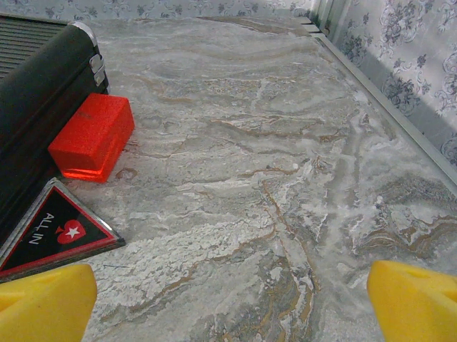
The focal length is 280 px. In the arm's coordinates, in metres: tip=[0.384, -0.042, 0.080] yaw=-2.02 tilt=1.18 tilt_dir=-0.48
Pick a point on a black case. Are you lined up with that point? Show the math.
Black case: at (51, 60)
Where the gripper would land if lowered vertically: (225, 325)
Gap right in the picture ≈ -0.109 m
Gap up in the picture ≈ 0.130 m
Picture right, in the arm's axes = (cos(yaw), sin(yaw)) = (cos(-2.02), sin(-2.02)) = (-0.434, -0.901)
Picture up, in the arm's axes = (-sin(yaw), cos(yaw)) = (0.901, -0.434)
Move = gap right · picture right + gap up · picture up = -0.109 · (-0.434, -0.901) + 0.130 · (0.901, -0.434) = (0.164, 0.042) m
Goal = tip + move = (0.384, -0.042) + (0.164, 0.042) = (0.548, 0.000) m
Distance to move = √(0.164² + 0.042²) = 0.169 m
Lined up (within 0.02 m)? 0.169 ≥ 0.02, so no
